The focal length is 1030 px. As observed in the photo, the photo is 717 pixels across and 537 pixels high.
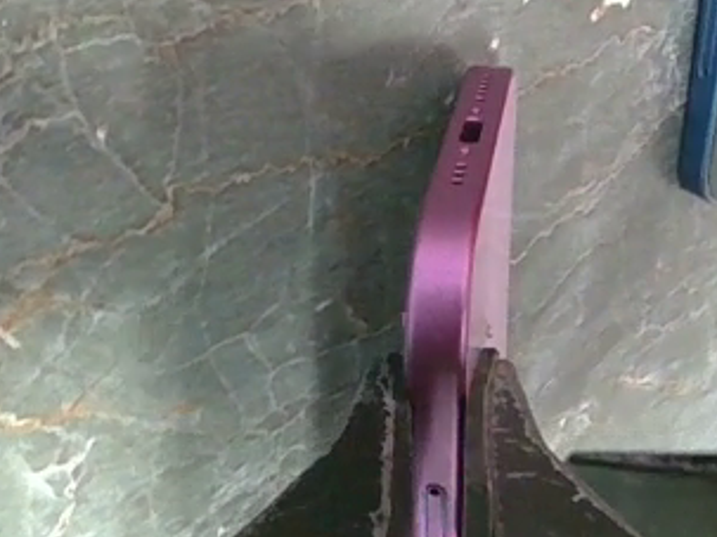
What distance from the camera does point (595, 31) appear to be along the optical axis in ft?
0.63

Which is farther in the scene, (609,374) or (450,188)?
(609,374)

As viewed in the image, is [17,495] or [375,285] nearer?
[17,495]

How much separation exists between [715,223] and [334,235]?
0.399 feet

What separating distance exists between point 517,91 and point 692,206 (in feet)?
0.25

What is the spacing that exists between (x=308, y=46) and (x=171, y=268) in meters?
0.04

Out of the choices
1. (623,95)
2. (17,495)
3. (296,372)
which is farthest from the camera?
(623,95)

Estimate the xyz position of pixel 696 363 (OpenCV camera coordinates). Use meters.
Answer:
(0.093, 0.026, 0.274)

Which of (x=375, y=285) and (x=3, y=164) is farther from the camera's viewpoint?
(x=375, y=285)

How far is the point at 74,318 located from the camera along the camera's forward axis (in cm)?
14.8

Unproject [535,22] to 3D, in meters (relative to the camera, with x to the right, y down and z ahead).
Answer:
(0.032, -0.044, 0.180)

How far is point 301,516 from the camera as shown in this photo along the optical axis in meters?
0.09

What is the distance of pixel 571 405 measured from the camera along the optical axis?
241mm

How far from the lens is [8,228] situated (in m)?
0.14

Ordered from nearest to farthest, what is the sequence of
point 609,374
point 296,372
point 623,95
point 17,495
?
point 17,495
point 296,372
point 623,95
point 609,374

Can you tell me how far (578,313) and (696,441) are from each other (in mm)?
94

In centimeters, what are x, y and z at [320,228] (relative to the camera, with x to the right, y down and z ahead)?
(-0.6, -0.7, 16.9)

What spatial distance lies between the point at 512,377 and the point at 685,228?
125mm

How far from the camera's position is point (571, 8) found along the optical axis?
183 mm

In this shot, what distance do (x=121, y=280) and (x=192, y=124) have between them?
25 mm

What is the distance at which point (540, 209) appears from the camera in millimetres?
202

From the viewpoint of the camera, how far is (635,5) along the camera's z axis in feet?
0.64

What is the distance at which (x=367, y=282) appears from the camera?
0.18 m
